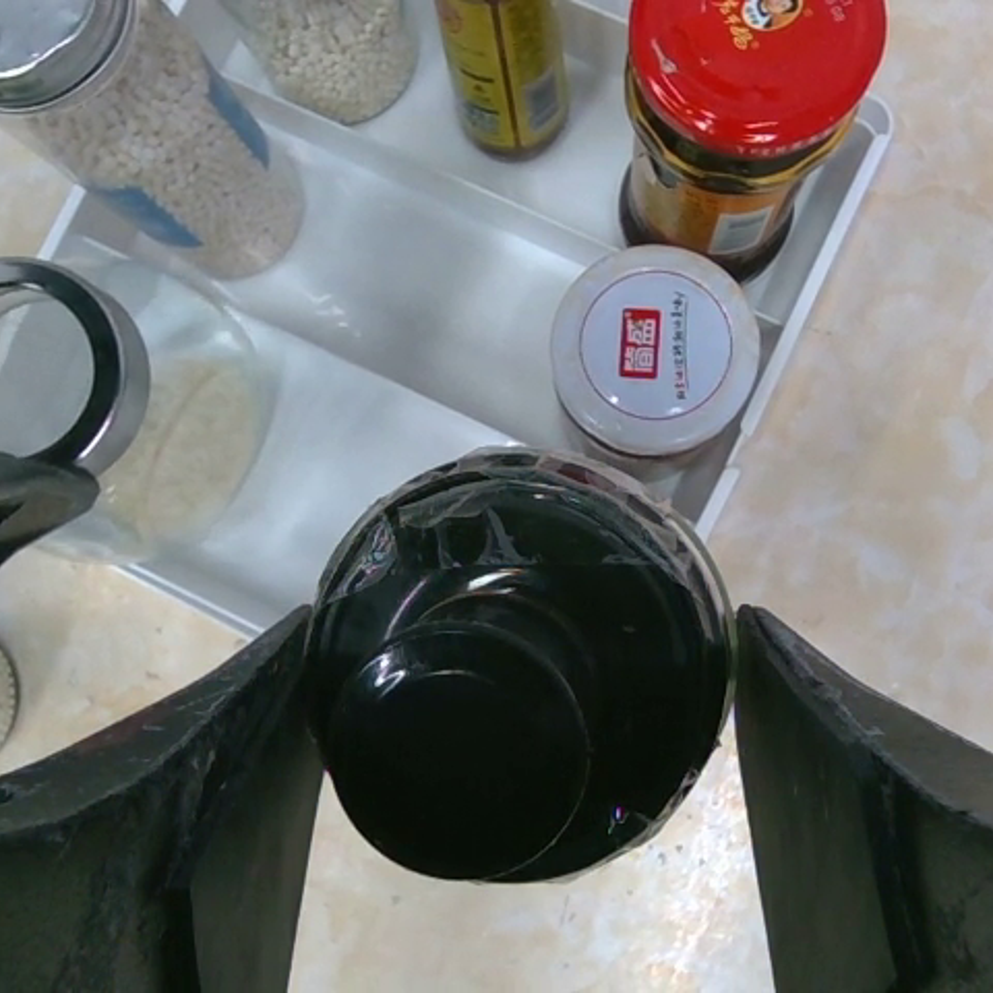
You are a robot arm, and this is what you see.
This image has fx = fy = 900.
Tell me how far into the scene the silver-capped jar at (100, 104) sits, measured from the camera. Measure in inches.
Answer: 9.4 in
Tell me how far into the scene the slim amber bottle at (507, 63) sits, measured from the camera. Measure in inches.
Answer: 11.8 in
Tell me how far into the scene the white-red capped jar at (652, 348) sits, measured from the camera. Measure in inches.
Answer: 10.3 in
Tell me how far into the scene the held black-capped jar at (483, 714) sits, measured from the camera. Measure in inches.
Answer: 3.7 in
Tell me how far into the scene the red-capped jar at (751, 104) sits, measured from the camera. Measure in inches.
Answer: 8.9 in
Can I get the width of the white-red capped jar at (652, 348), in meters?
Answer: 0.062 m
